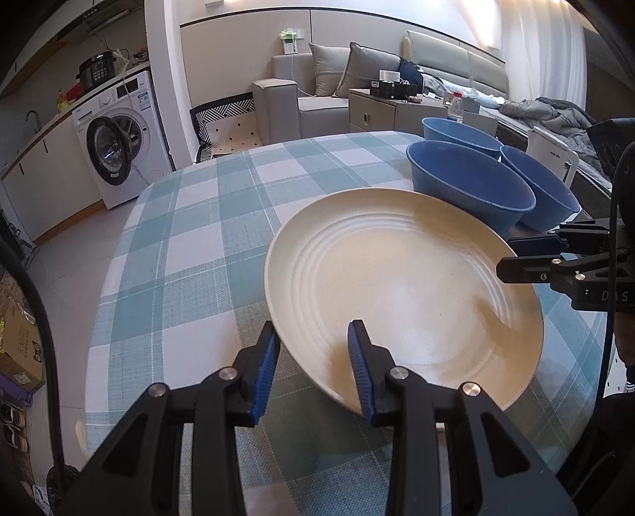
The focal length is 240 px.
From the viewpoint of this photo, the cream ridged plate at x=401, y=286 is 6.7 inches away.
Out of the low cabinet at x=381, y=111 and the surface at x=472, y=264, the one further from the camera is the low cabinet at x=381, y=111.
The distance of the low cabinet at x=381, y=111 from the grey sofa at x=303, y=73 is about 44.3 inches.
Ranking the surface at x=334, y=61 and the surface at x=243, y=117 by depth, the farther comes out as the surface at x=243, y=117.
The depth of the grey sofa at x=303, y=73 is 57.7 inches.
